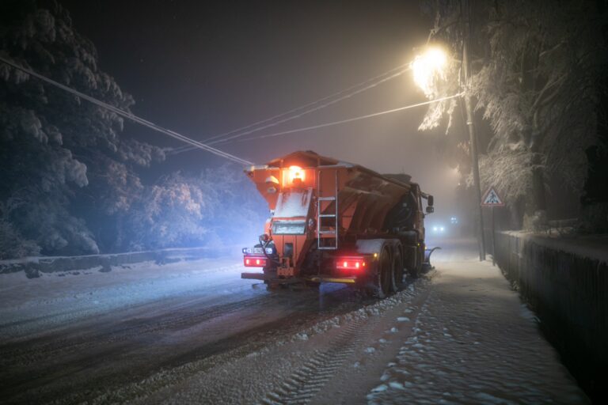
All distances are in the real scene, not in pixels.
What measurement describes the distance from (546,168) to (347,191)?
9.77 meters

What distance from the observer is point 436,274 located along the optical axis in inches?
511

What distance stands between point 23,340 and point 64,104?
11774 mm

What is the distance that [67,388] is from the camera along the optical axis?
12.8 feet

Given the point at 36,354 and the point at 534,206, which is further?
the point at 534,206

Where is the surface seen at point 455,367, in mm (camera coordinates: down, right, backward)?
(1738, 1597, -3818)

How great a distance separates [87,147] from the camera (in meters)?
16.1

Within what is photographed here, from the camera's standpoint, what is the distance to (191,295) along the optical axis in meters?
9.60

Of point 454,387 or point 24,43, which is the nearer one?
point 454,387

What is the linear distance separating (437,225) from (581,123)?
7149 cm

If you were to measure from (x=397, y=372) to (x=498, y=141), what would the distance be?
632 inches

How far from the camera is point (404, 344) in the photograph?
4.75 meters

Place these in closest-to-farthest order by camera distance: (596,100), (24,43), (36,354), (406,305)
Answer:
1. (36,354)
2. (406,305)
3. (596,100)
4. (24,43)

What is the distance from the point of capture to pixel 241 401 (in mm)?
3441

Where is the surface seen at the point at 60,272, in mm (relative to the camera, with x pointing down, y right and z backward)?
(2286, -7941, -11828)

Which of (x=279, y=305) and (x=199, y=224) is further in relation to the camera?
(x=199, y=224)

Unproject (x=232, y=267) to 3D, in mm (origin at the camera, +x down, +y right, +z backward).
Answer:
(3048, -3344, -16922)

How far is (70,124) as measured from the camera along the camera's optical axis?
49.1 feet

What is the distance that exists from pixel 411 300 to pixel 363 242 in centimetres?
167

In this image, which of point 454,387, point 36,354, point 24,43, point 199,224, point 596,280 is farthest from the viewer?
point 199,224

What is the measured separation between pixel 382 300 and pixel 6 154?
1368cm

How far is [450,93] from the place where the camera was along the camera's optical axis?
664 inches

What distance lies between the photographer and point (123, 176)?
1650cm
